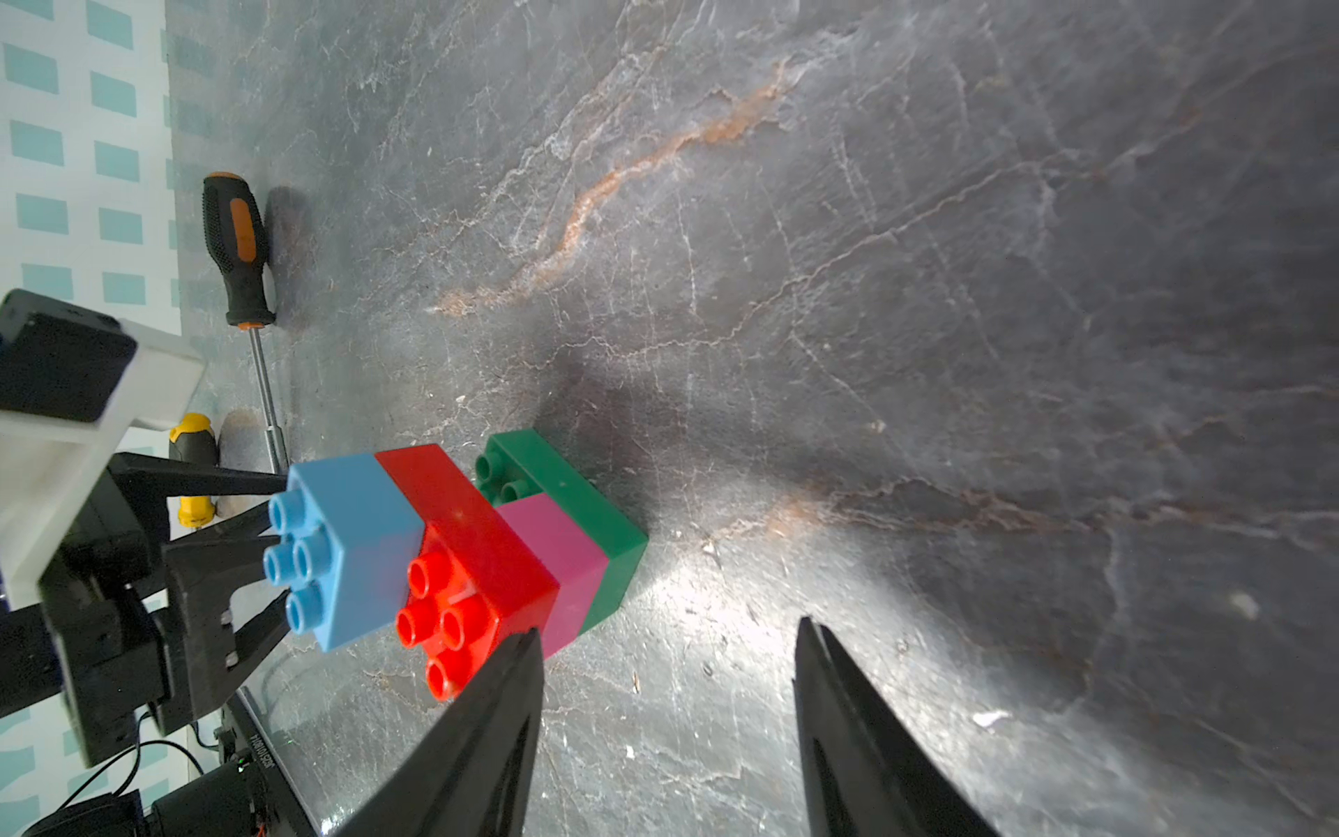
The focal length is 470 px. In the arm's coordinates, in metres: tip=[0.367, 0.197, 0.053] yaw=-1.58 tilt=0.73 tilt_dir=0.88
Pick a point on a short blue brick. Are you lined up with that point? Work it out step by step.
Short blue brick: at (346, 521)
Where the gripper would land if lowered straight down: (766, 601)
Offset right in the image ≈ -0.073 m
Offset up in the image ≈ 0.024 m
Image right, in the arm's axes = (cos(yaw), sin(yaw)) = (cos(-1.58), sin(-1.58)) = (-0.009, -1.000)
Image up, in the arm's axes = (-sin(yaw), cos(yaw)) = (1.000, -0.009)
Move = offset right × image right + offset up × image up = -0.073 × (-0.009, -1.000) + 0.024 × (1.000, -0.009) = (0.025, 0.073) m
New position = tip + move = (0.367, 0.197) + (0.025, 0.073) = (0.392, 0.270) m
Distance to move = √(0.025² + 0.073²) = 0.077 m
Lined up (within 0.02 m)? 0.077 ≥ 0.02, so no
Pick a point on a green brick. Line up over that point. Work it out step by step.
Green brick: at (518, 469)
Where the gripper would land if lowered straight down: (766, 601)
Offset right in the image ≈ -0.079 m
Offset up in the image ≈ 0.029 m
Image right, in the arm's axes = (cos(yaw), sin(yaw)) = (cos(-1.58), sin(-1.58)) = (-0.009, -1.000)
Image up, in the arm's axes = (-sin(yaw), cos(yaw)) = (1.000, -0.009)
Move = offset right × image right + offset up × image up = -0.079 × (-0.009, -1.000) + 0.029 × (1.000, -0.009) = (0.030, 0.079) m
New position = tip + move = (0.367, 0.197) + (0.030, 0.079) = (0.397, 0.276) m
Distance to move = √(0.030² + 0.079²) = 0.085 m
Lined up before the move (within 0.02 m)? 0.085 ≥ 0.02, so no
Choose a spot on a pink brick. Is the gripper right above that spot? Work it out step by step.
Pink brick: at (555, 538)
Where the gripper would land if lowered straight down: (766, 601)
Offset right in the image ≈ -0.051 m
Offset up in the image ≈ 0.015 m
Image right, in the arm's axes = (cos(yaw), sin(yaw)) = (cos(-1.58), sin(-1.58)) = (-0.009, -1.000)
Image up, in the arm's axes = (-sin(yaw), cos(yaw)) = (1.000, -0.009)
Move = offset right × image right + offset up × image up = -0.051 × (-0.009, -1.000) + 0.015 × (1.000, -0.009) = (0.015, 0.051) m
New position = tip + move = (0.367, 0.197) + (0.015, 0.051) = (0.382, 0.248) m
Distance to move = √(0.015² + 0.051²) = 0.053 m
Lined up (within 0.02 m)? 0.053 ≥ 0.02, so no
